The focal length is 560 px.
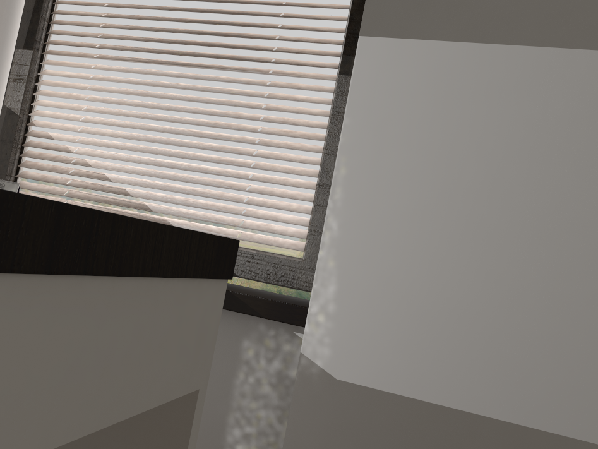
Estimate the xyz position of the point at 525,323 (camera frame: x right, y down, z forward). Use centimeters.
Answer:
(45, 20, 112)

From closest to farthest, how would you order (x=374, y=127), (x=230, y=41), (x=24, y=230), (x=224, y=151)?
(x=24, y=230), (x=374, y=127), (x=224, y=151), (x=230, y=41)

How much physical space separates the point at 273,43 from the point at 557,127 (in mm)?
11373

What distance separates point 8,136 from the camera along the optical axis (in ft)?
6.00

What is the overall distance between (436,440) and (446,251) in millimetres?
383

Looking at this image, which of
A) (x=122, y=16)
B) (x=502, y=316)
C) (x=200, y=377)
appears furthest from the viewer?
(x=122, y=16)

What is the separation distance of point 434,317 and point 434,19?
0.65 meters

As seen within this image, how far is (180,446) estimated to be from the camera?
2.32 ft

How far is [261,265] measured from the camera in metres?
1.55

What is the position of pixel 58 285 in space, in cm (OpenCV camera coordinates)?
(-18, 5, 42)

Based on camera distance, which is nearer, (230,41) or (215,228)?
(215,228)

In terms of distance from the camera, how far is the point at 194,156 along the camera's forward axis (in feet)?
5.53

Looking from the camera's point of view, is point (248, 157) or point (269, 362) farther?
point (248, 157)

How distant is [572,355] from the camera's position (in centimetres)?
109

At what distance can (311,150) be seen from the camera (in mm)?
1582

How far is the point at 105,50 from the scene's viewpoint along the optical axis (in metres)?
9.92

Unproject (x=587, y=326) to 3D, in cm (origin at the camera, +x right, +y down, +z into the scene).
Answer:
(56, 20, 109)

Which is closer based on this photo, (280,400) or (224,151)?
(280,400)

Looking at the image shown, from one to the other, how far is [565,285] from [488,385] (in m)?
0.25

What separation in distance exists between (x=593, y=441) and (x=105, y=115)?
1007 cm

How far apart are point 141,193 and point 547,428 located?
49.5 inches

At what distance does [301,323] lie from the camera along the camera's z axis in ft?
4.24

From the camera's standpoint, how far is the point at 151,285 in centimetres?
55
